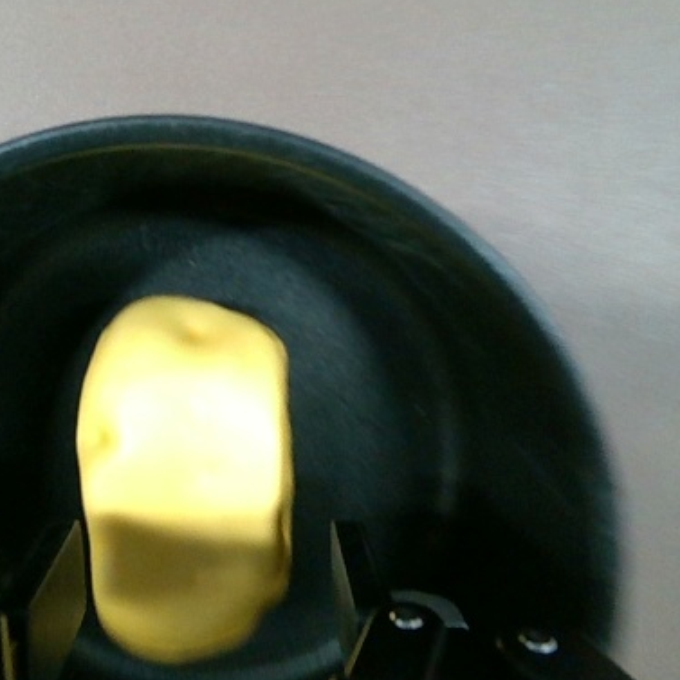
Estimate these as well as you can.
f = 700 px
Based on the photo, the length of the potato is estimated at 92 mm.
